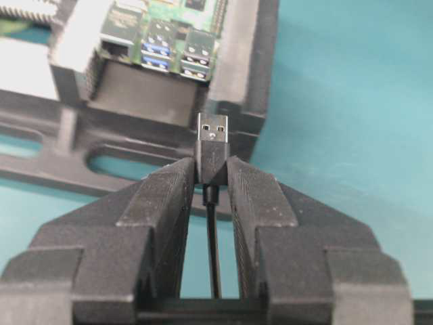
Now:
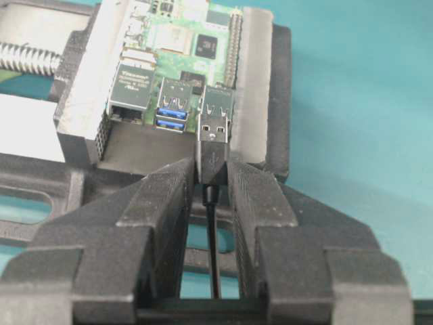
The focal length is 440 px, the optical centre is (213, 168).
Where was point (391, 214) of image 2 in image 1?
[381, 168]
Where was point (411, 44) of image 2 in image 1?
[409, 16]
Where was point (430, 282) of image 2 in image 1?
[418, 231]
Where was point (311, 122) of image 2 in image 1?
[305, 85]
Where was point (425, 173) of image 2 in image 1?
[418, 133]
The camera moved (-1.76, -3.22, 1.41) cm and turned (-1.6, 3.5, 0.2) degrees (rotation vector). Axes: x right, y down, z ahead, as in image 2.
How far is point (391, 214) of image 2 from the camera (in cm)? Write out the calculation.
Match in image 1: (381, 168)
Lens distortion: small
With the camera's turn undone = (381, 168) rotated by (1.6, -3.5, -0.2) degrees = (351, 155)
Parallax in y = 155 − 214 = -59 px
Pixels from centre = 155 − 168 = -13 px
Depth = (focal length × move down − pixels from centre × move ahead) ÷ parallax = (440 × (-3.22) − (-13) × 1.41) ÷ (-59) = (-1416.8 − (-18.33)) ÷ (-59) = -1398.47 ÷ (-59) = 23.7 cm
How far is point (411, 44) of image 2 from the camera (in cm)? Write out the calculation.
Match in image 1: (409, 16)
Lens distortion: small
With the camera's turn undone = (409, 16) rotated by (1.6, -3.5, -0.2) degrees = (379, 5)
Parallax in y = 5 − 44 = -39 px
Pixels from centre = 5 − 168 = -163 px
Depth = (focal length × move down − pixels from centre × move ahead) ÷ parallax = (440 × (-3.22) − (-163) × 1.41) ÷ (-39) = (-1416.8 − (-229.83)) ÷ (-39) = -1186.97 ÷ (-39) = 30.4 cm
